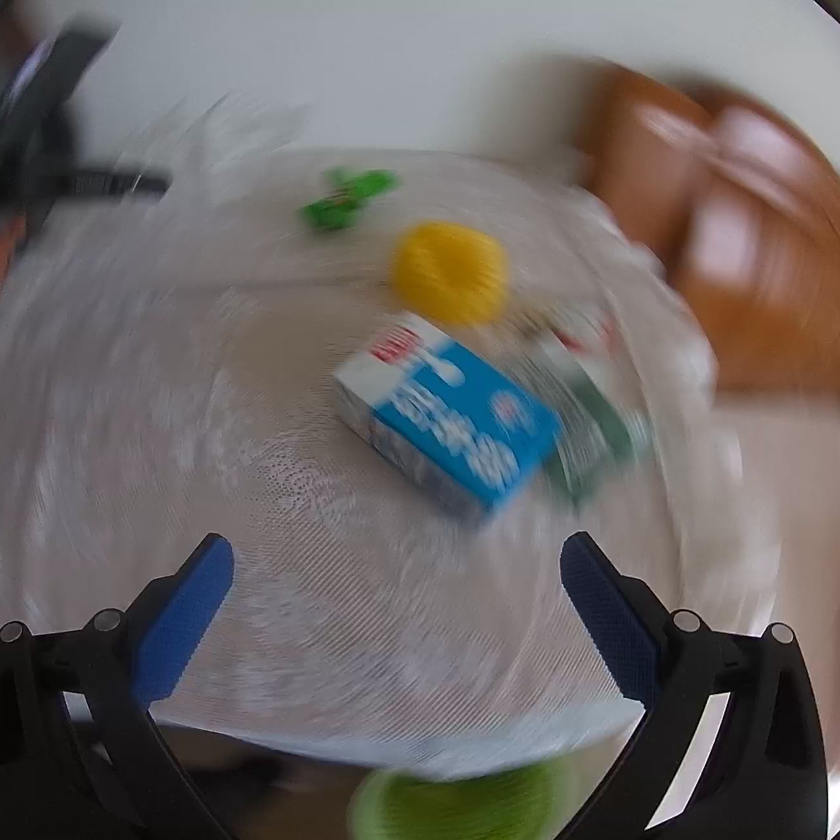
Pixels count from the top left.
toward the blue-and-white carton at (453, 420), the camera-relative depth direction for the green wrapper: closer
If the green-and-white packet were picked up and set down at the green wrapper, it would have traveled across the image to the left.
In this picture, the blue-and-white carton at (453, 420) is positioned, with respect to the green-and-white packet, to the left.
